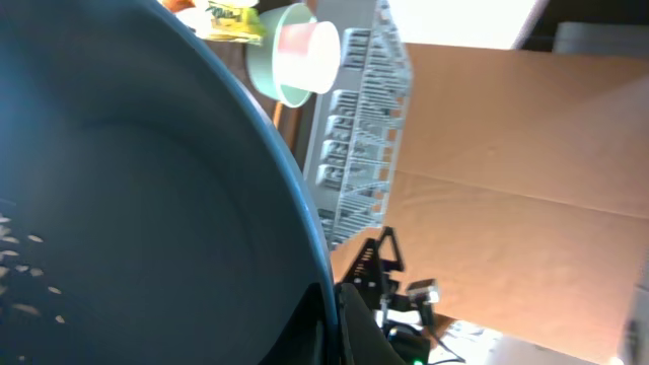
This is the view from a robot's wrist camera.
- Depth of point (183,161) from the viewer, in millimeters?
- About 118 millimeters from the camera.
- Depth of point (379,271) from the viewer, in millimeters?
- About 469 millimeters from the camera.
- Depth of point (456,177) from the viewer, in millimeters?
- About 1026 millimeters from the camera.
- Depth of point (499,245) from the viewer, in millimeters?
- About 987 millimeters from the camera.
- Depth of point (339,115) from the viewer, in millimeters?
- About 521 millimeters from the camera.
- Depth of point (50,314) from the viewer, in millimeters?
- About 138 millimeters from the camera.
